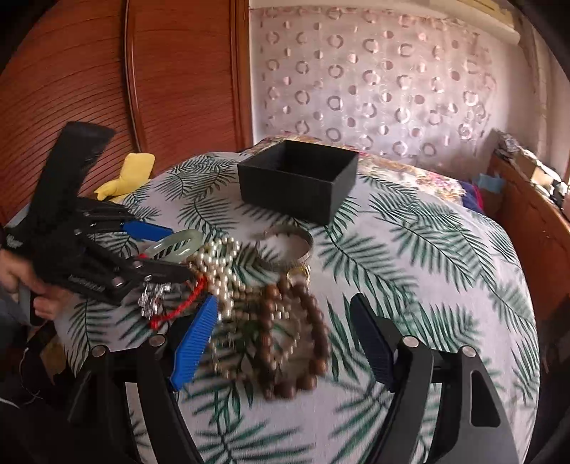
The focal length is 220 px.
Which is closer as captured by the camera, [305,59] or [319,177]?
[319,177]

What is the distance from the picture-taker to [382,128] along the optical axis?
1.681 m

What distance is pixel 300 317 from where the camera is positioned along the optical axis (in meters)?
0.169

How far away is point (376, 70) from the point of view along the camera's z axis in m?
1.349

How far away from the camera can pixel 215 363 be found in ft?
0.460

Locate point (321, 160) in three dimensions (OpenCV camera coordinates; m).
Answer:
(0.059, -0.126, 0.323)

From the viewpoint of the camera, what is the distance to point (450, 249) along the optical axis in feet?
0.713

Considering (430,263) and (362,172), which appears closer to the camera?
(430,263)

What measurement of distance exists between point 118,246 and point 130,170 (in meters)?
0.438

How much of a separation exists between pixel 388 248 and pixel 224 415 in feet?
0.732

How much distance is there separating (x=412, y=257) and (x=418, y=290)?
0.150 feet

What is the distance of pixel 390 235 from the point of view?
0.241m

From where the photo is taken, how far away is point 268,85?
185.9 cm

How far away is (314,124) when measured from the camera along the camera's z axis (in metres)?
1.955

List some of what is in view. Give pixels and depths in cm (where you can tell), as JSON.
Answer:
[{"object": "wooden panel wall", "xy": [125, 79]}, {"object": "wooden beads", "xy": [299, 339], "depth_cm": 15.5}, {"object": "yellow cushion", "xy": [125, 175], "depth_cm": 51.7}, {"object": "bangle", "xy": [175, 245]}]

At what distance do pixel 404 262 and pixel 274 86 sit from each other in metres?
2.293

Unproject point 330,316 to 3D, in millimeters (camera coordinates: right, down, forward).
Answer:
(38, 61, 170)

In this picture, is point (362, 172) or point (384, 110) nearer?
point (362, 172)
